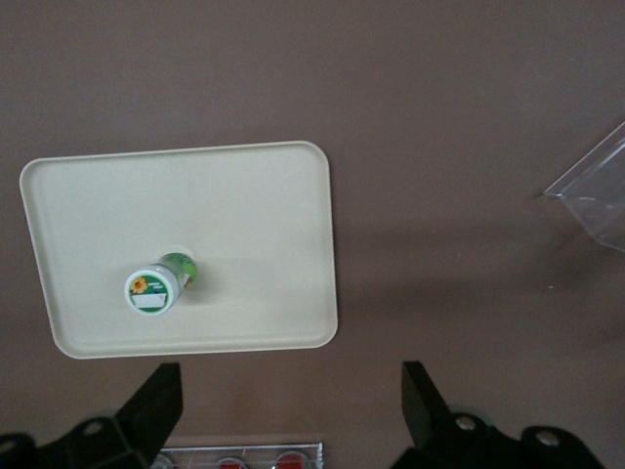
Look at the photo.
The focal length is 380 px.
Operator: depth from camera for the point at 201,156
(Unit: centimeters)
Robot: 45.9 centimeters.
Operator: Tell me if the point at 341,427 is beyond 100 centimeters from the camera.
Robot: No.
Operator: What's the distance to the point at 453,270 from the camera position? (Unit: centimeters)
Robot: 48.7 centimeters.
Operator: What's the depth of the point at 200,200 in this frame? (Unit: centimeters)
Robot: 47.0 centimeters.
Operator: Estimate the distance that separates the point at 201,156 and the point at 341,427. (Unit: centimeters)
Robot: 41.7 centimeters.
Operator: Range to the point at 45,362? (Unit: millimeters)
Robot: 519 millimeters.
